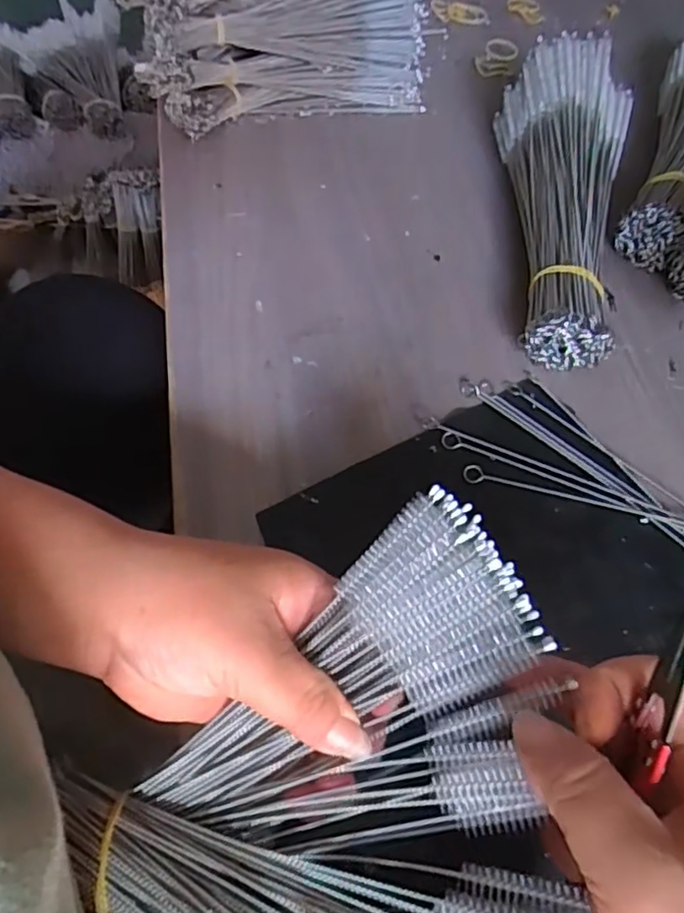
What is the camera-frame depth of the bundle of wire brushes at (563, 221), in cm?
42.5
